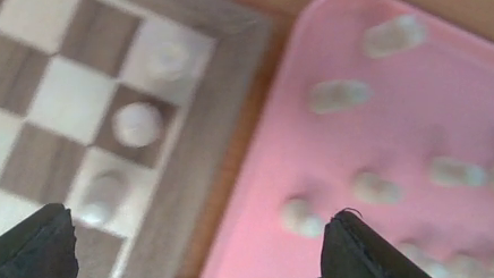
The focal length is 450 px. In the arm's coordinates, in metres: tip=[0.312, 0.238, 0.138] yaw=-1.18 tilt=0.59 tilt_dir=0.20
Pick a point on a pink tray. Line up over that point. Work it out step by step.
Pink tray: at (459, 97)
Spot straight below the gripper: (175, 183)
Error right in the picture ≈ 0.155 m
Error up in the picture ≈ 0.042 m
Picture right, in the arm's axes = (cos(yaw), sin(yaw)) = (cos(-1.18), sin(-1.18)) = (0.381, -0.925)
Picture up, in the arm's axes = (-sin(yaw), cos(yaw)) = (0.925, 0.381)
Move = error right × picture right + error up × picture up = 0.155 × (0.381, -0.925) + 0.042 × (0.925, 0.381) = (0.098, -0.127) m
New position = tip + move = (0.312, 0.238) + (0.098, -0.127) = (0.410, 0.111) m
Distance to move = √(0.098² + (-0.127)²) = 0.160 m
Already lined up (within 0.02 m)? 0.160 ≥ 0.02, so no
